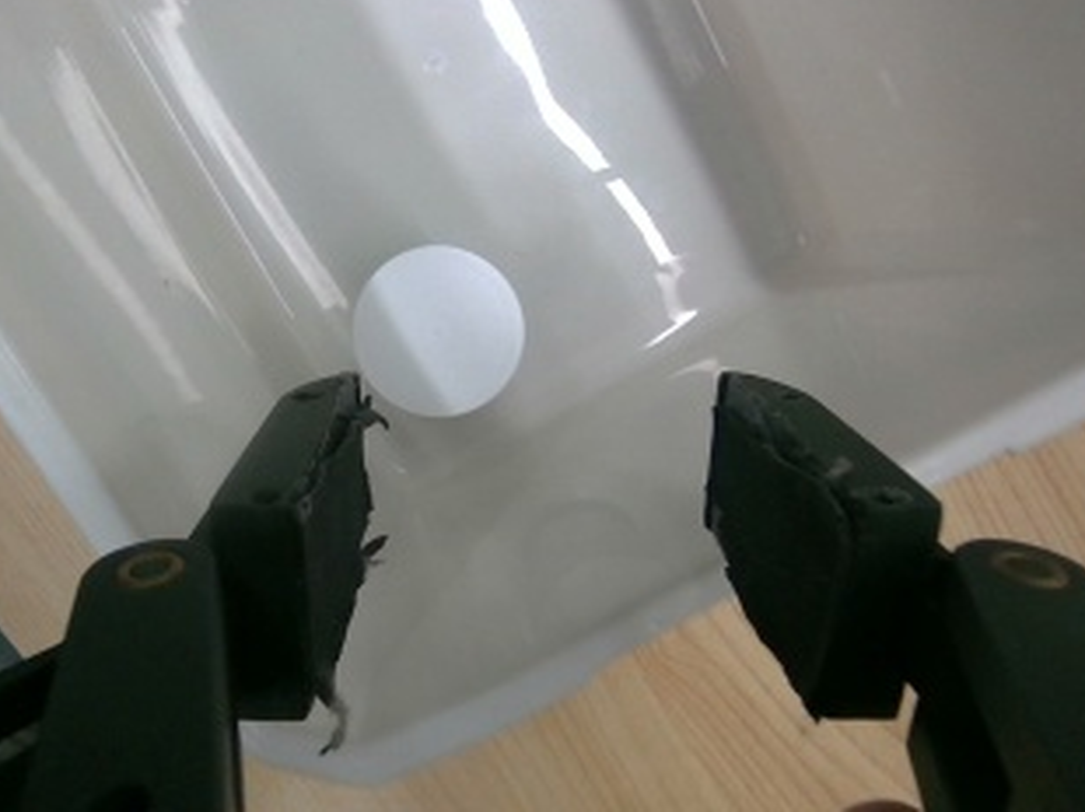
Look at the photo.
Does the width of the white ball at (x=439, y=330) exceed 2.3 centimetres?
Yes.
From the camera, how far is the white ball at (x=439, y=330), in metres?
It's about 0.178 metres away.
